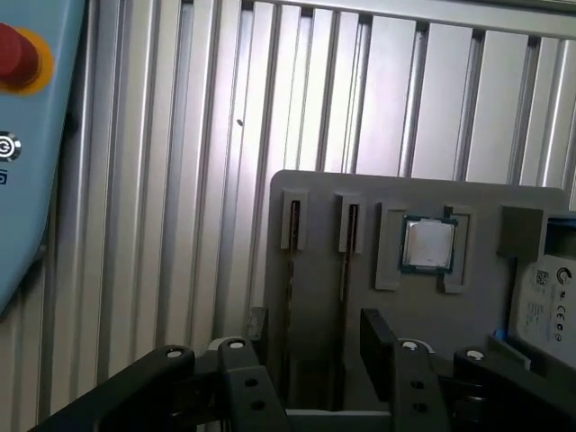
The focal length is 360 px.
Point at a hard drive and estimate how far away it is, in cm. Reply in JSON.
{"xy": [544, 288], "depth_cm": 21.5}
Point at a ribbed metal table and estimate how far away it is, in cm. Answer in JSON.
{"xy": [181, 180], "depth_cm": 24.3}
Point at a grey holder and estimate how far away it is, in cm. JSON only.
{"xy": [319, 191], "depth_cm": 23.7}
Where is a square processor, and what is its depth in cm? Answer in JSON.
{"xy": [427, 244], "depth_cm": 23.2}
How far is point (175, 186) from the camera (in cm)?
24.4
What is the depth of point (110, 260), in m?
0.246
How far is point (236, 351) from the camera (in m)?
0.105
